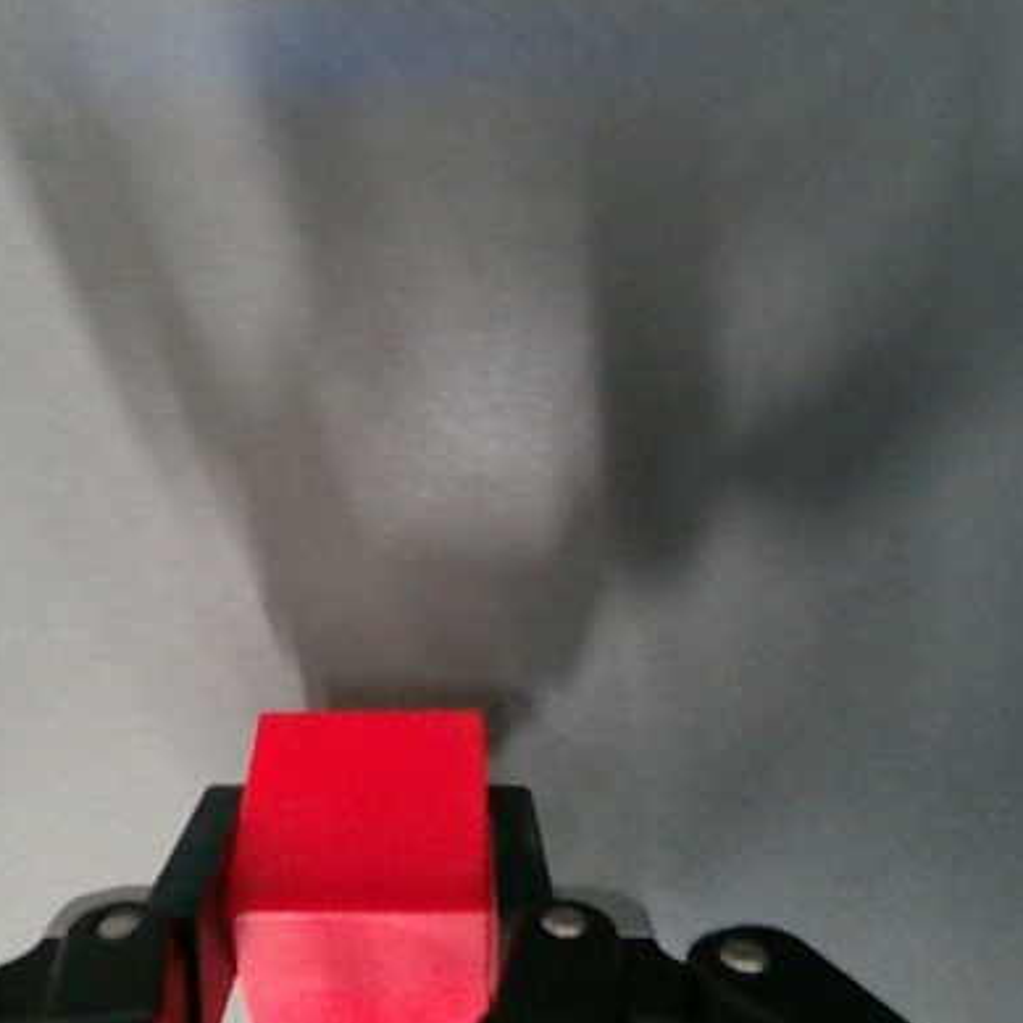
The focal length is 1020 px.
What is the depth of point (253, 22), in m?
0.12
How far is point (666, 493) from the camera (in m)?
0.15
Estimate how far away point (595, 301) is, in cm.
13.1
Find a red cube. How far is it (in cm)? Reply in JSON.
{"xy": [361, 903], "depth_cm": 12.9}
